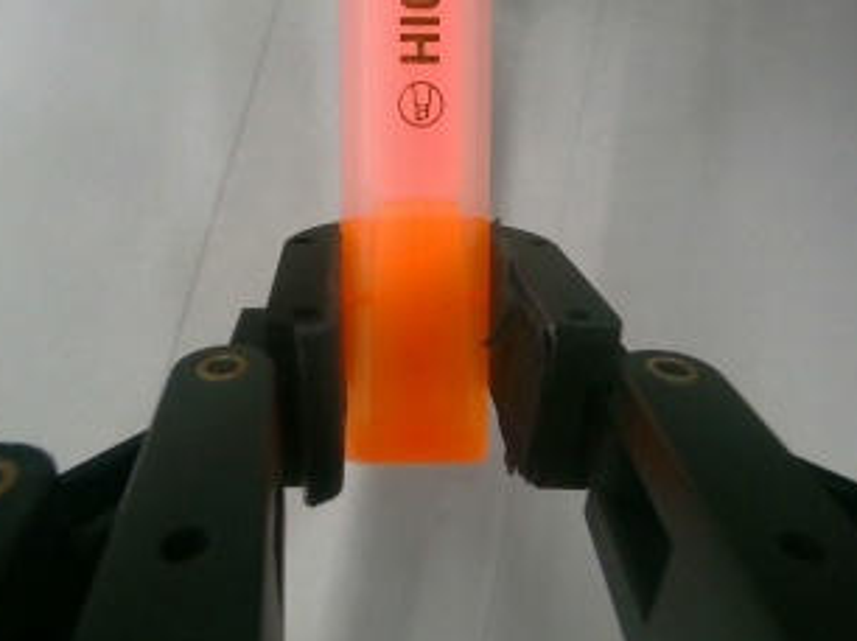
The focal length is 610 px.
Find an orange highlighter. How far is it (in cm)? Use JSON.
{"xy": [415, 230], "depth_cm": 8.5}
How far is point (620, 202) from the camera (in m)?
0.165
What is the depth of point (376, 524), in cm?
14.9
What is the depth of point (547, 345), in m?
0.076
